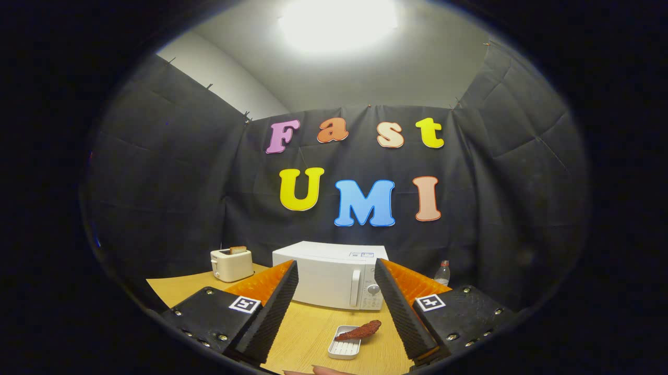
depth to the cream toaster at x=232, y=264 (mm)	613
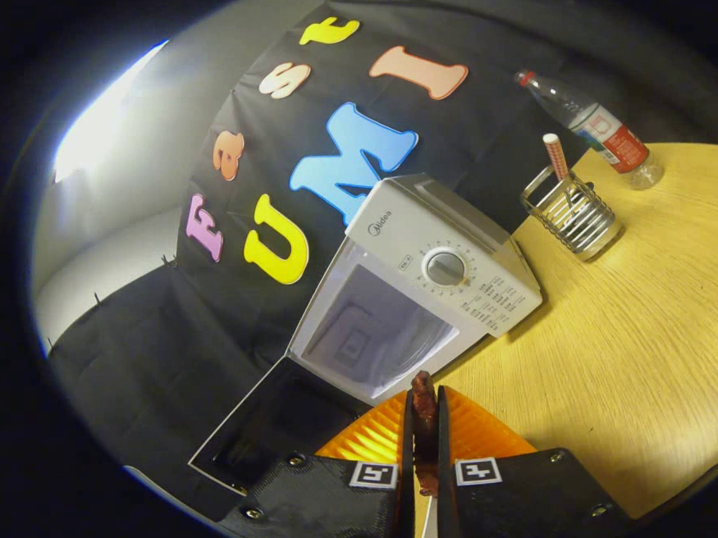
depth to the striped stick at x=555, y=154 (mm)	169
